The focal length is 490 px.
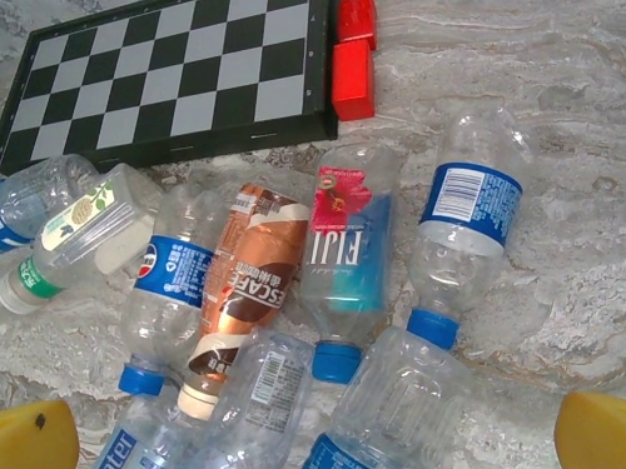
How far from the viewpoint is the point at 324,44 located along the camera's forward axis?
1.325 ft

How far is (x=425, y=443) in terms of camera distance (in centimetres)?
26.6

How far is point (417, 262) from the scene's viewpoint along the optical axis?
1.002ft

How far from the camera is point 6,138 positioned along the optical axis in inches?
19.41

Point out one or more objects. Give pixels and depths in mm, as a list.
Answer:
- table [610, 123]: 344 mm
- plastic bottles [348, 248]: 312 mm

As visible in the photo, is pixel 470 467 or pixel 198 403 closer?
pixel 470 467

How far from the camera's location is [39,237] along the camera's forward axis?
1.324 feet

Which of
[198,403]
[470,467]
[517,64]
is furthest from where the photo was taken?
[517,64]

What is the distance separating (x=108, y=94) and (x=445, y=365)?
39.6cm

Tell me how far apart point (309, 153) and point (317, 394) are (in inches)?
7.74

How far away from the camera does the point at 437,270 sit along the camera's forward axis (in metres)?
0.296

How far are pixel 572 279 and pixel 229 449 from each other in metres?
0.239

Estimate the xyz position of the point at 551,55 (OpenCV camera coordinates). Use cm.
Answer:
(18.6, -14.0, 38.0)

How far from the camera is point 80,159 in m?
0.443

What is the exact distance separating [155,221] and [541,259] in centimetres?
27.8

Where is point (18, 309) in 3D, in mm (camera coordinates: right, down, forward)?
(-257, 66, 422)

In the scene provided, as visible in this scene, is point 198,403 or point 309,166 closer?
point 198,403

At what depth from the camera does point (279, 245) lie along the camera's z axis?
33.4 cm
